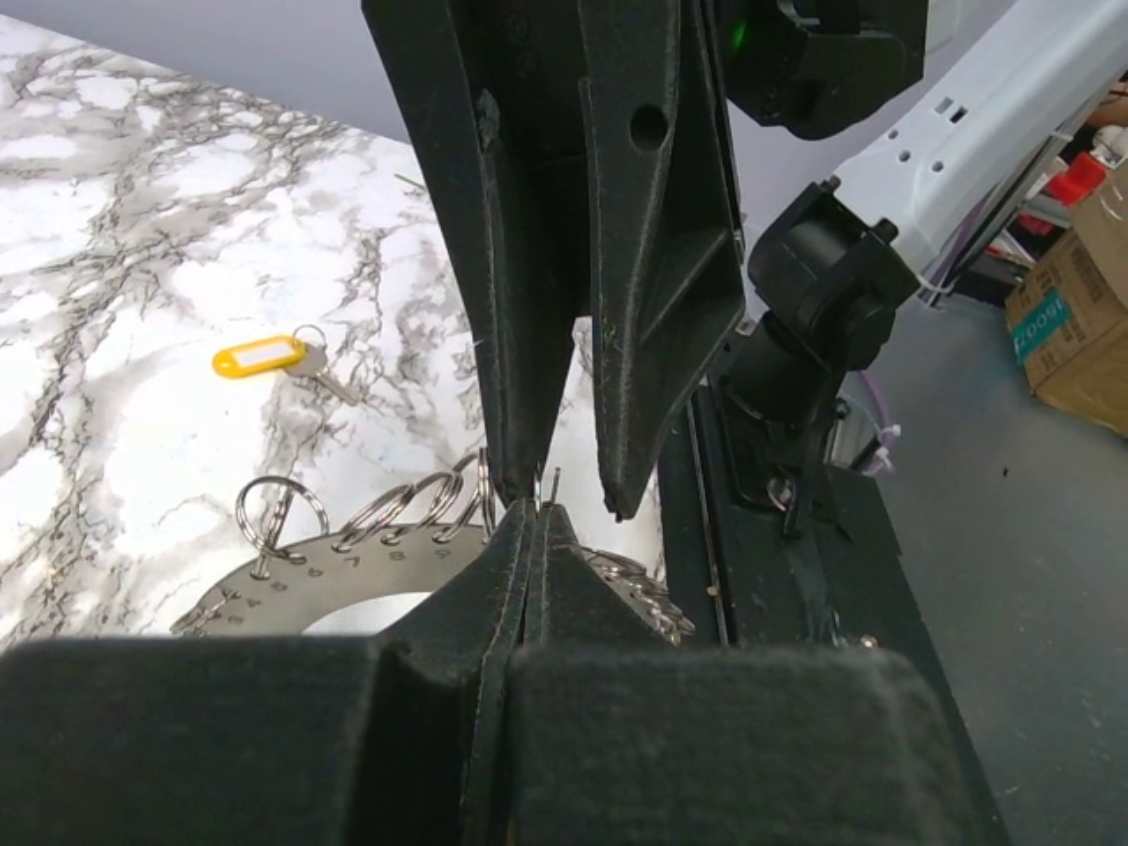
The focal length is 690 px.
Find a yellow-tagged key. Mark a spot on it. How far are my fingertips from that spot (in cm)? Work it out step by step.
Where the fingertips would meet: pixel (539, 518), depth: about 14.9 cm
Yellow-tagged key: pixel (272, 353), depth: about 37.9 cm
Ahead = object depth - fingertip depth = 37.9 - 14.9 = 23.0 cm
Right of the fingertips: about -15.7 cm
Down from the fingertips: about -6.2 cm
Total distance = sqrt(ahead^2 + right^2 + down^2) = sqrt(23.0^2 + (-15.7)^2 + (-6.2)^2) = 28.5 cm
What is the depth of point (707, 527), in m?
0.407
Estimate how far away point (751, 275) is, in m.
0.428
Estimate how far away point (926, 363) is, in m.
0.623
